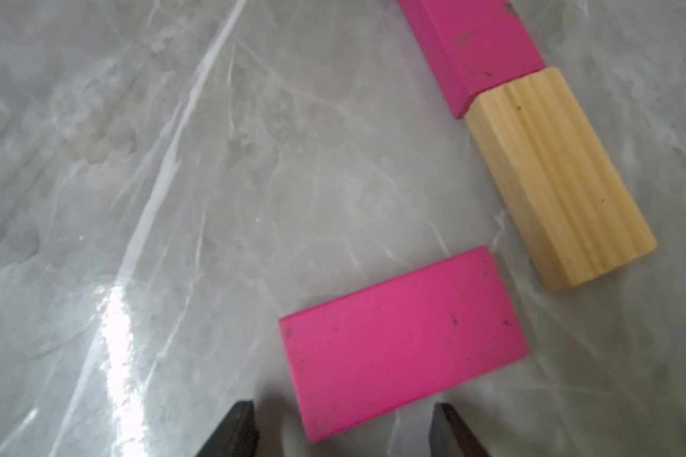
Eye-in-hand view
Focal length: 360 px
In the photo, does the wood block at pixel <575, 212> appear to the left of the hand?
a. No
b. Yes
a.
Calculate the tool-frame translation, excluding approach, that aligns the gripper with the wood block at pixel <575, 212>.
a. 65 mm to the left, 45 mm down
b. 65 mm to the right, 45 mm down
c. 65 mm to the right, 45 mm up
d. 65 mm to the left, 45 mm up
c.
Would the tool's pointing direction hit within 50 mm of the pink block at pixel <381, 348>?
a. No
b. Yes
b.
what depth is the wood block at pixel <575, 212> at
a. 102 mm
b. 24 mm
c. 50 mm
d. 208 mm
a.
